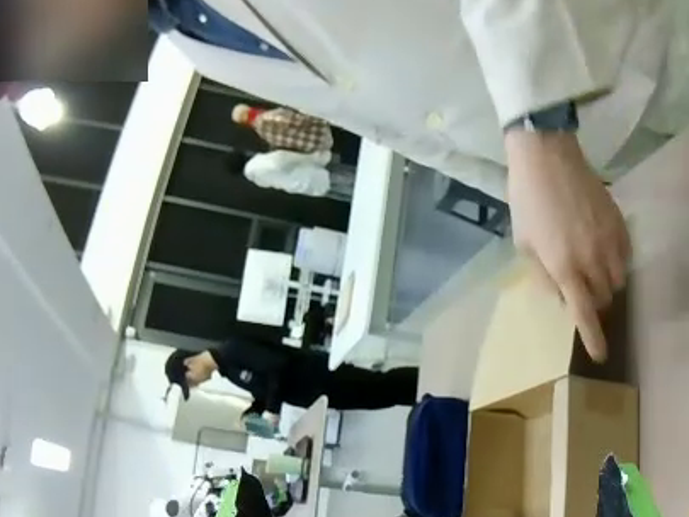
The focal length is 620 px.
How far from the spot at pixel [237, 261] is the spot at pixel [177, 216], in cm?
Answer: 87.1
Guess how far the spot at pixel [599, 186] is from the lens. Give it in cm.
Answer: 47.0
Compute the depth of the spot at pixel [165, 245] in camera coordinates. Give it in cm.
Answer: 668.0
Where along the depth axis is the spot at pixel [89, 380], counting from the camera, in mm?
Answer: 5166
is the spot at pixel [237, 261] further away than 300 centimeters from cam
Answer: yes
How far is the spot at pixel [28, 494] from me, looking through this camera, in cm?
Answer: 357.0
